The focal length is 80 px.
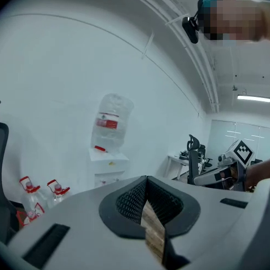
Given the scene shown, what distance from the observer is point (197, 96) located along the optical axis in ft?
6.76

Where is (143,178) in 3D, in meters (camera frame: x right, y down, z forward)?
(0.010, 0.056, 0.100)

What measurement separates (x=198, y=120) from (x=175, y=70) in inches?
75.72

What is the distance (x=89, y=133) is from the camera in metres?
0.74

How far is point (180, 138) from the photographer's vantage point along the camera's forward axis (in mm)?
1714

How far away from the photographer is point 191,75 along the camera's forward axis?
168.9 cm

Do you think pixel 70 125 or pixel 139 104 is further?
pixel 139 104

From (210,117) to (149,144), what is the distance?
370.8 cm

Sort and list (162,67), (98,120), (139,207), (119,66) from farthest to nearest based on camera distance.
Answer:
(162,67), (119,66), (98,120), (139,207)

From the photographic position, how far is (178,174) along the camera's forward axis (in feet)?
6.33

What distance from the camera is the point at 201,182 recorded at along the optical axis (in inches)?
6.36

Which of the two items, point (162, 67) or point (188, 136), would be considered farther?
point (188, 136)

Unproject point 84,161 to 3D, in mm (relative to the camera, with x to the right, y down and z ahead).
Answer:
(-495, 252, 740)

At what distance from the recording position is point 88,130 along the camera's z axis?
28.84 inches

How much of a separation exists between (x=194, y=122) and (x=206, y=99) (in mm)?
1813

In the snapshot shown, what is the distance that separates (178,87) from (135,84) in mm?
1094

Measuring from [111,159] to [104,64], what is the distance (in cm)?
91.1

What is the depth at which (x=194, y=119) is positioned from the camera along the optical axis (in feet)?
6.94

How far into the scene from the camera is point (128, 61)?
803 millimetres

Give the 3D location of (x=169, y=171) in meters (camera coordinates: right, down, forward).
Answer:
(0.712, 0.784, 1.585)

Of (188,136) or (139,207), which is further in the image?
(188,136)

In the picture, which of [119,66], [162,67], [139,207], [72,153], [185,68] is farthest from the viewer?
[185,68]

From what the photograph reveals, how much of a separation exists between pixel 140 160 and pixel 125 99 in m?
0.83
